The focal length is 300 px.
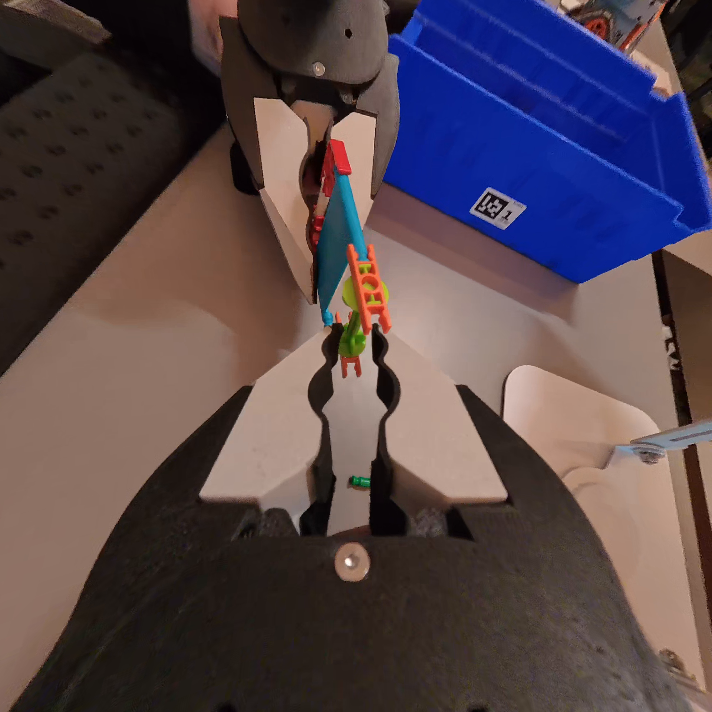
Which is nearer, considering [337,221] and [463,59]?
[337,221]

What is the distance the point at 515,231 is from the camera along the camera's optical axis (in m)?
0.290

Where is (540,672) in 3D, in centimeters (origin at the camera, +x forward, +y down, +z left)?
(3.9, 4.1, -2.4)

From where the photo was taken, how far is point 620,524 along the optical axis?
221 millimetres

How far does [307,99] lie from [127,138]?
142mm

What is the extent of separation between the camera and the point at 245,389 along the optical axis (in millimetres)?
93

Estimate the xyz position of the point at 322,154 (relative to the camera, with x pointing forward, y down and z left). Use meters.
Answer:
(0.188, -0.127, 0.021)

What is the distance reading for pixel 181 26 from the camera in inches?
8.75

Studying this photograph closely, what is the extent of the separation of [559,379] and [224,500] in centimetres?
28.9

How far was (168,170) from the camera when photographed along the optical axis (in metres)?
0.224

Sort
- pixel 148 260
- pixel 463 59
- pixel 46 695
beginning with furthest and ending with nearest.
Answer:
pixel 463 59 > pixel 148 260 > pixel 46 695

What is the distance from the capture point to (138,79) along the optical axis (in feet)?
0.749

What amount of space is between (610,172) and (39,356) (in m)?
0.391

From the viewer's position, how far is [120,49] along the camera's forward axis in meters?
0.236

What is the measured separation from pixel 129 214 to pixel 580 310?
403 mm

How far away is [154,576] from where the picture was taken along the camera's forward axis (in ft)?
0.166

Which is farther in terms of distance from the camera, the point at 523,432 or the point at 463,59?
the point at 463,59
